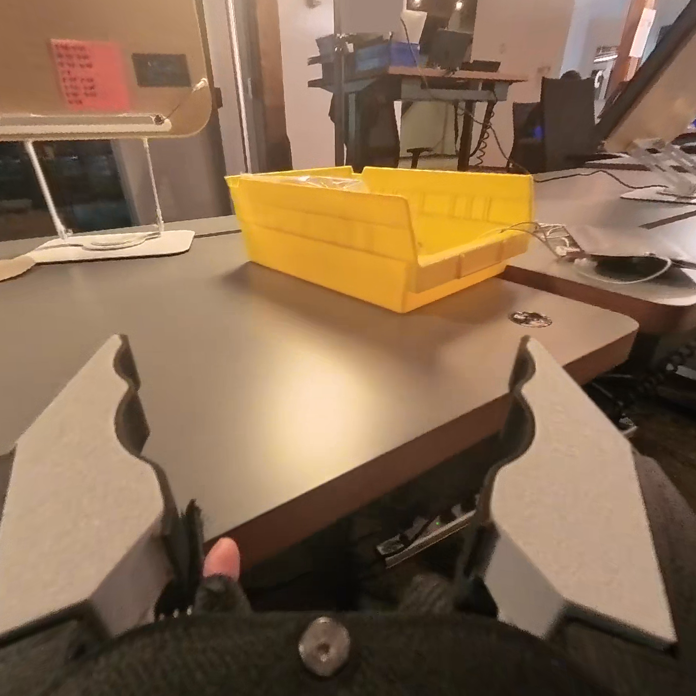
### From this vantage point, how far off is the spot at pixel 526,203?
45.8 cm

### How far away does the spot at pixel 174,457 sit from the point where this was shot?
20.8 cm

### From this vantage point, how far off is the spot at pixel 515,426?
10.0 cm

